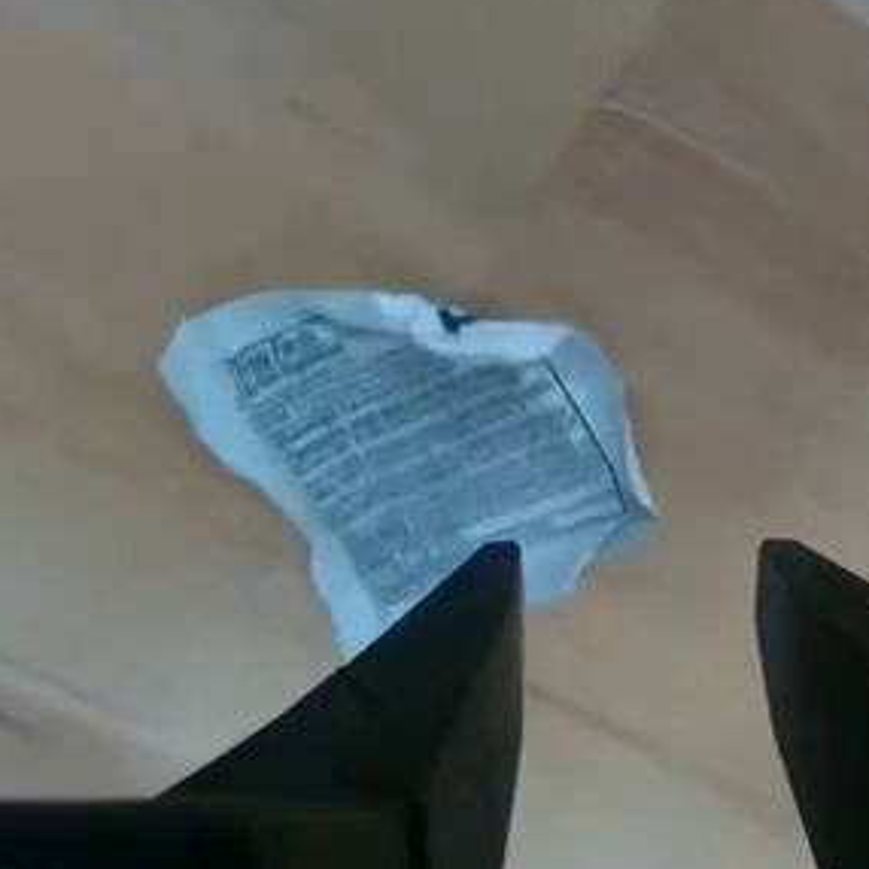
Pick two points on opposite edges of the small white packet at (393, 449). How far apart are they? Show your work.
Real size ≈ 4.6 cm
Edge pixels: (261, 485), (625, 388)
Size in the image = √((625 − 261)² + (485 − 388)²) = 377 px
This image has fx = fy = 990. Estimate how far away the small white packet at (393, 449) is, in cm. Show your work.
Depth = focal length × real size / size in the image = 990 × 4.6 / 377 = 12.1 cm
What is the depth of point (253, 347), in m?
0.110
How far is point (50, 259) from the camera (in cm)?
10.9
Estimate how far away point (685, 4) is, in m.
0.092
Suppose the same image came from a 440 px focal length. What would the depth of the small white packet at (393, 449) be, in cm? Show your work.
Depth = focal length × real size / size in the image = 440 × 4.6 / 377 = 5.4 cm
